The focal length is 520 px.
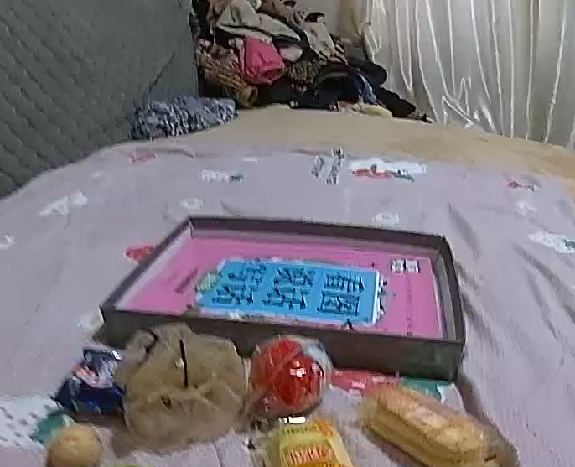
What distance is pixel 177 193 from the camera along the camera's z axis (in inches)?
31.00

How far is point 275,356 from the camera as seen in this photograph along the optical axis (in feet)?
1.054

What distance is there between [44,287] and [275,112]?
1.390m

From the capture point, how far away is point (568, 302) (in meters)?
0.494

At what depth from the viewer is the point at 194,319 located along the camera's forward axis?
1.326 ft

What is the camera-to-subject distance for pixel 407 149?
1.226 meters

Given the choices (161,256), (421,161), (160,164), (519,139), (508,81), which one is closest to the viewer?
(161,256)

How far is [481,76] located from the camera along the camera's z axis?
8.172 ft

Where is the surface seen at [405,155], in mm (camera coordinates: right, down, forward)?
(265, -188, 1161)

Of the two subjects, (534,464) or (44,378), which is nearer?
(534,464)

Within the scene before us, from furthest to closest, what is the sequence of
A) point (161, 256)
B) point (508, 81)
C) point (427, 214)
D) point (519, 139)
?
point (508, 81), point (519, 139), point (427, 214), point (161, 256)

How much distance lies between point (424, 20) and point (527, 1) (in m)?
0.581

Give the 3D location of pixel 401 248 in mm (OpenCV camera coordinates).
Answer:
(131, 14, 587)

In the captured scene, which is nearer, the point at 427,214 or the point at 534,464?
the point at 534,464

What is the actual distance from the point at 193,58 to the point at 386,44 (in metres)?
1.145

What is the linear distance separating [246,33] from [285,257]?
169.3 centimetres

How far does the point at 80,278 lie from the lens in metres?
0.535

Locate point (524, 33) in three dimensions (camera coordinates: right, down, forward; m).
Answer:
(1.210, -1.138, 2.397)

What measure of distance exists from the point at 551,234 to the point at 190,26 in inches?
63.72

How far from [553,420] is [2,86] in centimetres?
109.3

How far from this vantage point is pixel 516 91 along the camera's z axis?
2.494 meters

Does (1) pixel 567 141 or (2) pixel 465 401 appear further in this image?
(1) pixel 567 141

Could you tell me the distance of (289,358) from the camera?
1.045ft
